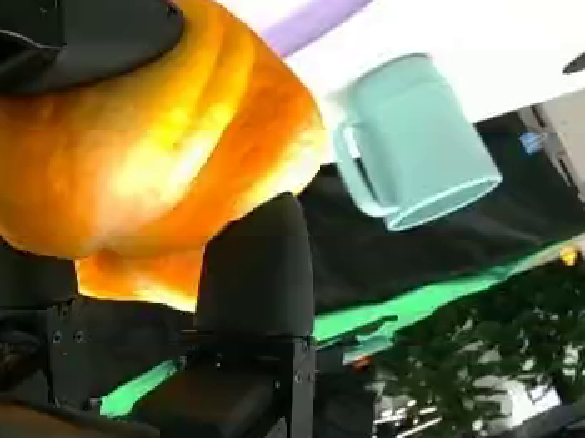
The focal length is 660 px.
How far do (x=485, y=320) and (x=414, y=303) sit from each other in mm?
3303

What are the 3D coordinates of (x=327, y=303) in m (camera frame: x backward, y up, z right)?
(-0.924, -0.120, 0.048)

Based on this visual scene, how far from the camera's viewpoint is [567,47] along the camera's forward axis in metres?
0.56

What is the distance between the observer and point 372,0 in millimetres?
298

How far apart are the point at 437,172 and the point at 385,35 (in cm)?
8.7

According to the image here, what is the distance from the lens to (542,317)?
158.52 inches

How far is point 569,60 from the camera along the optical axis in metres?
0.59

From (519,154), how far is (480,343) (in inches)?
132.29

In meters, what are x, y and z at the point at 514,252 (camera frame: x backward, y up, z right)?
(-1.065, -0.055, 0.342)

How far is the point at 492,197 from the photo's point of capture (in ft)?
3.50

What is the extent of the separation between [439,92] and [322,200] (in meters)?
0.52

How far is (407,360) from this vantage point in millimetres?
4508

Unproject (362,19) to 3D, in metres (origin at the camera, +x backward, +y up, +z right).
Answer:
(-0.369, 0.106, 0.036)

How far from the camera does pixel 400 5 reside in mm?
374

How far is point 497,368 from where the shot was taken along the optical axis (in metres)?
4.21

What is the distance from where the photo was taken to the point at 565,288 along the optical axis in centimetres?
394.9

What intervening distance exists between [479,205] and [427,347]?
3554 mm
